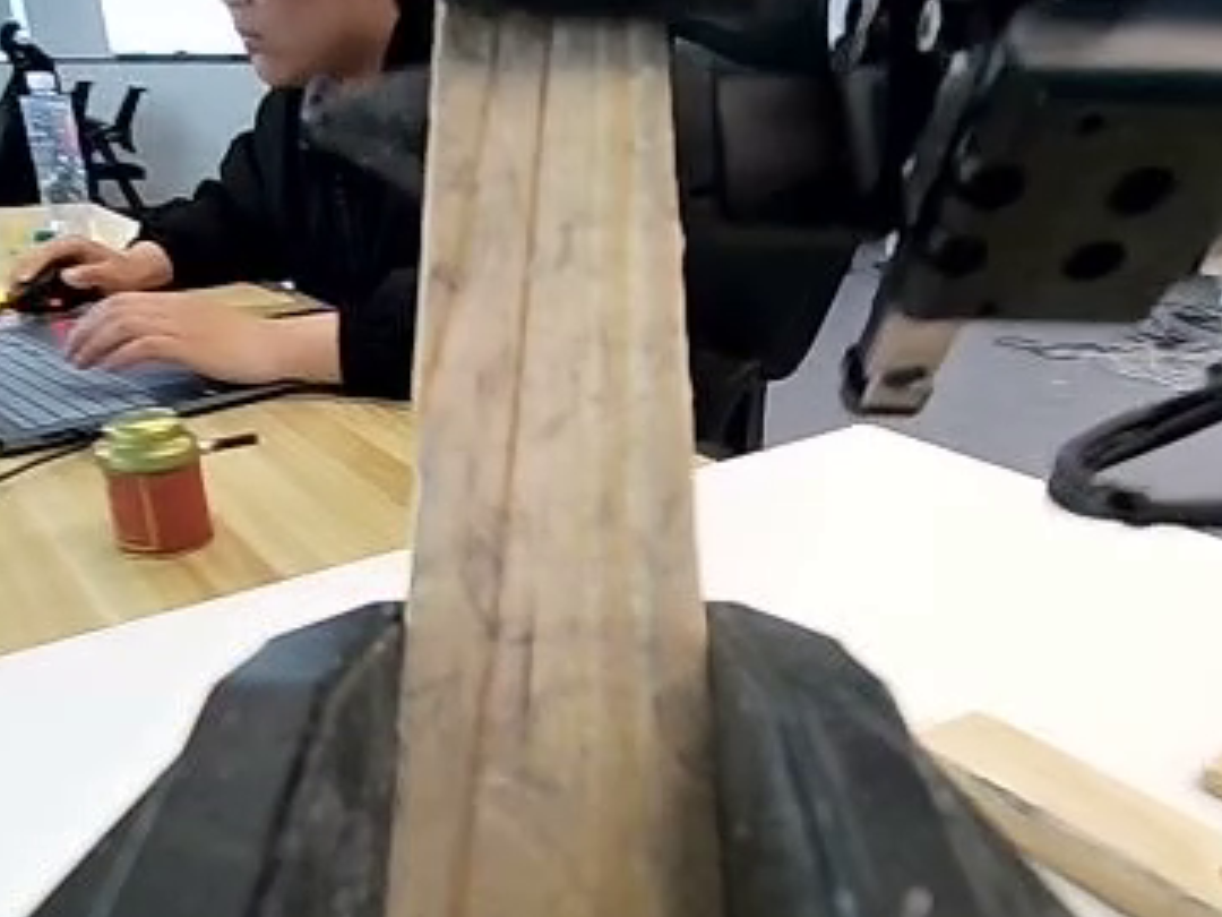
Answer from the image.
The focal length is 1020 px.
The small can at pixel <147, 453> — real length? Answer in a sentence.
Measured end to end, the small can at pixel <147, 453> is approximately 76 millimeters.
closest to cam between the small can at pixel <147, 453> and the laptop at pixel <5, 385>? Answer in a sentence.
Of the small can at pixel <147, 453> and the laptop at pixel <5, 385>, the one in front from the camera's view is the small can.
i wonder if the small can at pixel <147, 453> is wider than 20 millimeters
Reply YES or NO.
YES
